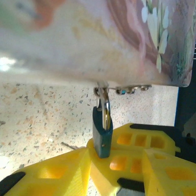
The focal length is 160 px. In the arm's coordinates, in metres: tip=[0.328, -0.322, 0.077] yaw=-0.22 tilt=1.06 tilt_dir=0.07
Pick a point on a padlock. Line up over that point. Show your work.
Padlock: pixel (102, 130)
Where the gripper would land: (96, 149)
Gap right in the image ≈ 0.001 m
Gap up in the image ≈ 0.014 m
Image right, in the arm's axes = (cos(yaw), sin(yaw)) = (cos(-0.22), sin(-0.22)) = (0.976, -0.218)
Image up, in the arm's axes = (-sin(yaw), cos(yaw)) = (0.218, 0.976)
Move = gap right × image right + gap up × image up = 0.001 × (0.976, -0.218) + 0.014 × (0.218, 0.976) = (0.004, 0.013) m
New position = tip + move = (0.328, -0.322) + (0.004, 0.013) = (0.332, -0.309) m
Distance to move = √(0.004² + 0.013²) = 0.014 m
Lined up to begin with (within 0.02 m)? 0.014 < 0.02, so yes
